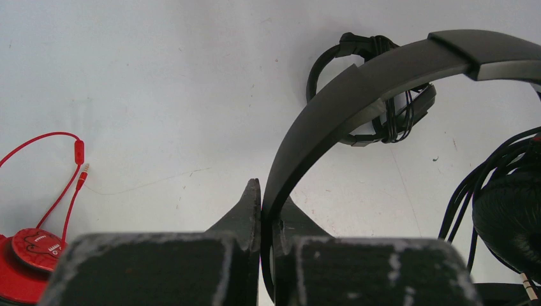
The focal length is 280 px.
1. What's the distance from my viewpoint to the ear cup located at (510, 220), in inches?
Around 4.7 in.
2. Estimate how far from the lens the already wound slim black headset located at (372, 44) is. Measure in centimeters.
Around 40.3 cm.
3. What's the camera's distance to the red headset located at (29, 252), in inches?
Around 10.4 in.
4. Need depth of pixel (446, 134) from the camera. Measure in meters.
Around 0.446 m.
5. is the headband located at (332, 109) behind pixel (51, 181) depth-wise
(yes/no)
No.
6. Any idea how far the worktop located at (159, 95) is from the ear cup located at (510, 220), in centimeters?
Around 39.0 cm.
